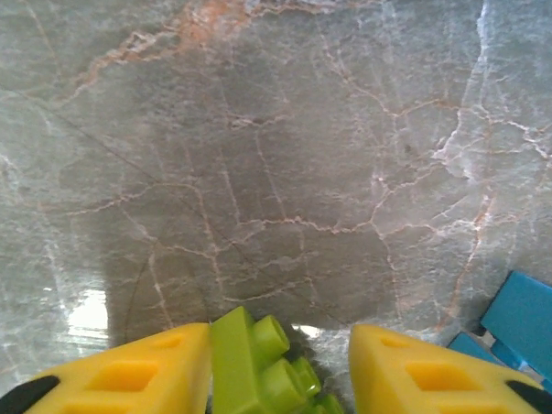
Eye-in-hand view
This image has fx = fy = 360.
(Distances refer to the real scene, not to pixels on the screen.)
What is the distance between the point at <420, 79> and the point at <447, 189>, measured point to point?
2.9cm.

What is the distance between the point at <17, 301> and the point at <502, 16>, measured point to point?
12.9cm.

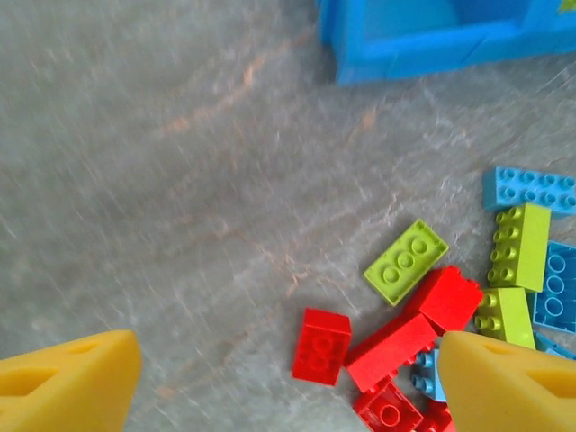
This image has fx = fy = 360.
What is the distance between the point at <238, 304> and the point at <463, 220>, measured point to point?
19.4cm.

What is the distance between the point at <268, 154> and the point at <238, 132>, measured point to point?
3.3cm.

